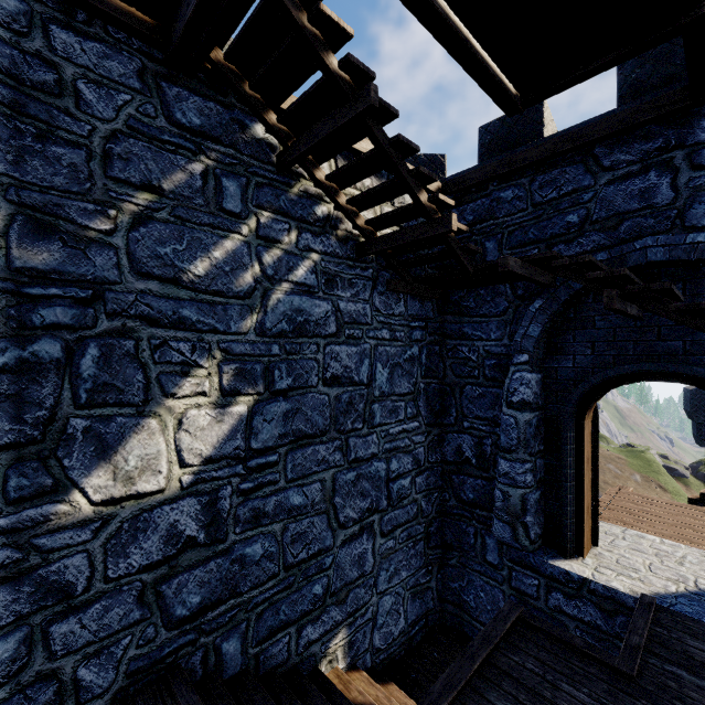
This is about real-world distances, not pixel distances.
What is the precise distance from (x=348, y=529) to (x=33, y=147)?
5.15m

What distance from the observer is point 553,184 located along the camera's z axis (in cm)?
510

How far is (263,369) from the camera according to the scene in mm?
3994

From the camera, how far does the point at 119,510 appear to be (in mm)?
3049

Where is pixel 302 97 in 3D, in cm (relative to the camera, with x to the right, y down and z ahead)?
(-48, -247, 341)

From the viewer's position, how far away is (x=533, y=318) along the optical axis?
5.21 m

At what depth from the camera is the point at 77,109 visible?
2.85m

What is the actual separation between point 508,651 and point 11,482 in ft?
15.3

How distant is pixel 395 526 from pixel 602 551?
3.17 meters

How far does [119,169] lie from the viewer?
3045mm

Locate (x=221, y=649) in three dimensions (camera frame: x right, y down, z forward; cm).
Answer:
(-136, 308, 367)

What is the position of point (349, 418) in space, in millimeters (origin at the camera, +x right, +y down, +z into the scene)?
(-47, 921, 4907)

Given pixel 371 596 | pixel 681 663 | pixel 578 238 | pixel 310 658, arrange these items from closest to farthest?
pixel 681 663, pixel 310 658, pixel 578 238, pixel 371 596

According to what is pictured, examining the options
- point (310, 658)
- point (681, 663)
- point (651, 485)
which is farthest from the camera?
point (651, 485)

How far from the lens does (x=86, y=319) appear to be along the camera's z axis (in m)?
2.89

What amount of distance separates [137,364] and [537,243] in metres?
5.41

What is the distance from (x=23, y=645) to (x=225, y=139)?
4681 mm

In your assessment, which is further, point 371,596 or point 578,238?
point 371,596

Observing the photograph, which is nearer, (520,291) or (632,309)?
(632,309)

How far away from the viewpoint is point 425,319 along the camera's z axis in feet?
20.2

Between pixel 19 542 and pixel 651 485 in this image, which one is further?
pixel 651 485

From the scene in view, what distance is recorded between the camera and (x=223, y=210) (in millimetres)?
3675

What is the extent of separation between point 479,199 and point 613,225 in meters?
2.05
